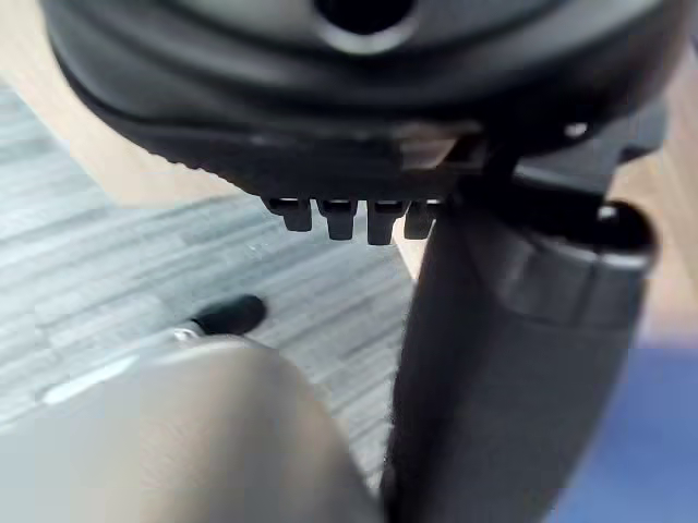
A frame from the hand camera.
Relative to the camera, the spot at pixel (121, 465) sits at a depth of 66 mm.
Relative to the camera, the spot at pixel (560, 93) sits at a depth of 40 mm.
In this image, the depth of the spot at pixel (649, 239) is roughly 42 mm.
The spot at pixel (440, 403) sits 54 mm from the camera.
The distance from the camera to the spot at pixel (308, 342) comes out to 603 mm.
